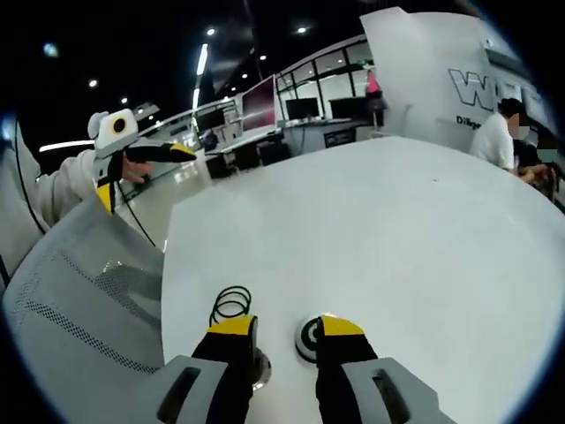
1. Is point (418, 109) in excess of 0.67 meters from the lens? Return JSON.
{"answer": true}
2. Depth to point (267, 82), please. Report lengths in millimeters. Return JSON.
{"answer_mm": 603}
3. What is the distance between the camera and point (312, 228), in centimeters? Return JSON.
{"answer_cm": 27.9}
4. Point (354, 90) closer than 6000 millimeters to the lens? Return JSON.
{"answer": true}
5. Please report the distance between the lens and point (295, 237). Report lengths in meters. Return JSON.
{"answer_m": 0.270}
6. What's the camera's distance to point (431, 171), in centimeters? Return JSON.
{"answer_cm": 38.8}
